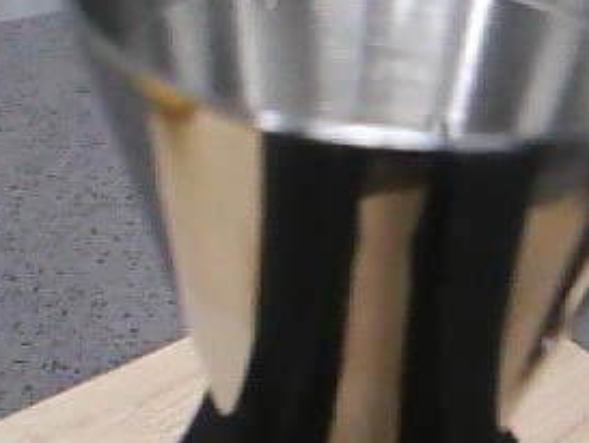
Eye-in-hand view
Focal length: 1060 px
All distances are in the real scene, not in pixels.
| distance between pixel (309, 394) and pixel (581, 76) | 41 millimeters. |
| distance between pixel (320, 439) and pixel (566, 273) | 23 millimeters. |
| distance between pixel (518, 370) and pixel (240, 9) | 44 millimeters. |
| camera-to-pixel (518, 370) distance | 77 millimeters. |
